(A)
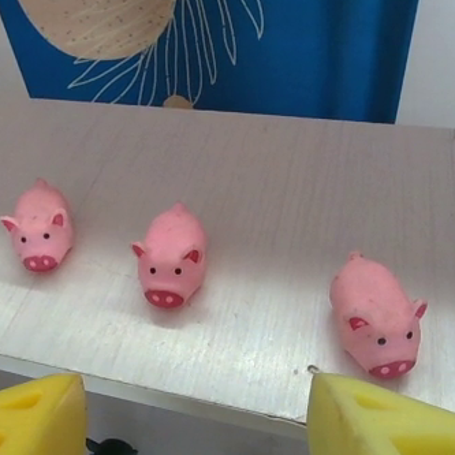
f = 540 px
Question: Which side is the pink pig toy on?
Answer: right

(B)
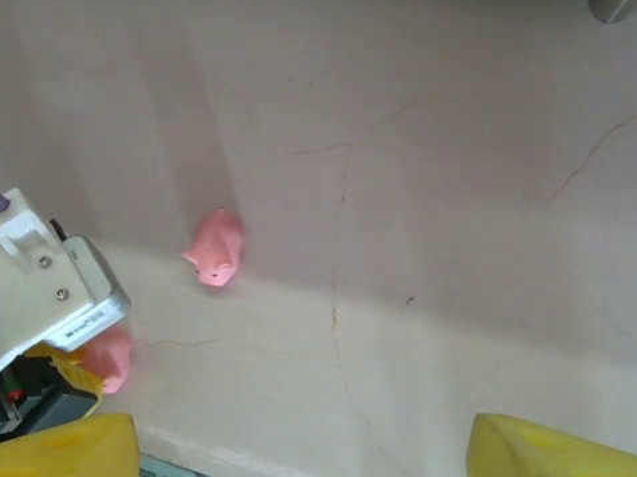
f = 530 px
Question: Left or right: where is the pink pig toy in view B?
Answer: left

